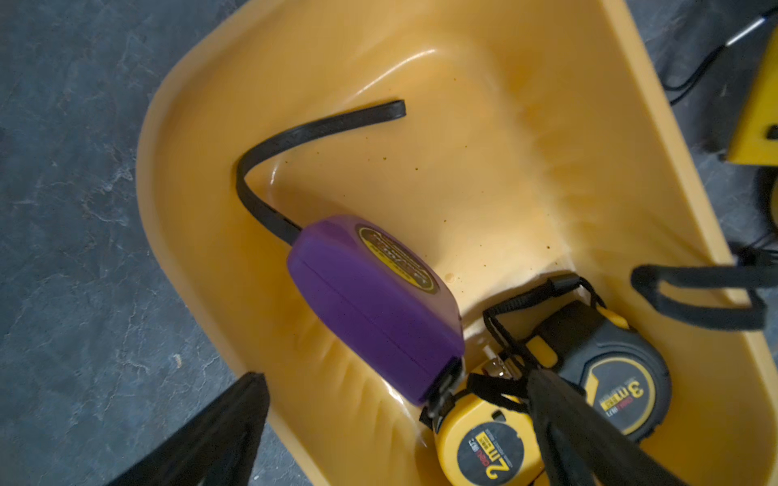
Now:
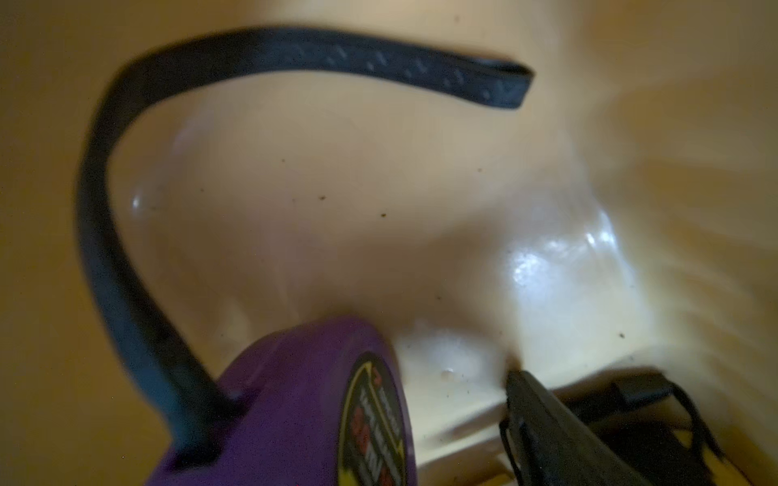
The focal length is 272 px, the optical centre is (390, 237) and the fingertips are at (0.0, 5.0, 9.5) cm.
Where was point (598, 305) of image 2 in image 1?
[531, 226]
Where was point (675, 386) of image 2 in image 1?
[582, 278]
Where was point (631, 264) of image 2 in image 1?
[545, 200]
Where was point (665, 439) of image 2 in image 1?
[577, 305]
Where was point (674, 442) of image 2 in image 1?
[582, 304]
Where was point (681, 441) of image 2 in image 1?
[586, 303]
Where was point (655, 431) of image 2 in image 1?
[573, 304]
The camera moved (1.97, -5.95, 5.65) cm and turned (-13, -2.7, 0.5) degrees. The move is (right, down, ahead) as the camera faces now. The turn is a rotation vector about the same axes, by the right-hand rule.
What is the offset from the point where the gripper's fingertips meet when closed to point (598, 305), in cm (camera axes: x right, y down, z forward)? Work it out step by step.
In image 1: (531, 226)
Lens distortion: small
With the camera's turn undone = (531, 226) rotated by (13, 2.7, -0.5) degrees = (553, 160)
Parallax in y = 160 − 305 = -145 px
Pixels from centre = 160 − 237 = -77 px
Depth = (focal length × move down − pixels from centre × move ahead) / parallax = (272 × (-5.95) − (-77) × 5.65) / (-145) = (-1618.4 − (-435.05)) / (-145) = -1183.35 / (-145) = 8.2 cm
Right of the camera = (x − centre x) × depth / focal length = (598 − 390) × 8.2 / 272 = 6.3 cm
Down from the camera = (y − centre y) × depth / focal length = (305 − 237) × 8.2 / 272 = 2.0 cm
Offset = (right, down, depth) − fingertips = (6.3, 2.0, 8.2) − (0.0, 5.0, 9.5) = (6.3, -3.0, -1.3) cm
Between the fingers? no
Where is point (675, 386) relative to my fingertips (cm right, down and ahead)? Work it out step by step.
In image 1: (582, 278)
Lens distortion: small
With the camera's turn undone = (582, 278) rotated by (13, 2.7, -0.5) degrees = (600, 214)
Parallax in y = 214 − 386 = -172 px
Pixels from centre = 214 − 237 = -23 px
Depth = (focal length × move down − pixels from centre × move ahead) / parallax = (272 × (-5.95) − (-23) × 5.65) / (-172) = (-1618.4 − (-129.95)) / (-172) = -1488.45 / (-172) = 8.7 cm
Right of the camera ≈ 9.1 cm
Down from the camera ≈ 4.5 cm
Offset = (right, down, depth) − fingertips = (9.1, 4.5, 8.7) − (0.0, 5.0, 9.5) = (9.1, -0.5, -0.8) cm
Between the fingers? no
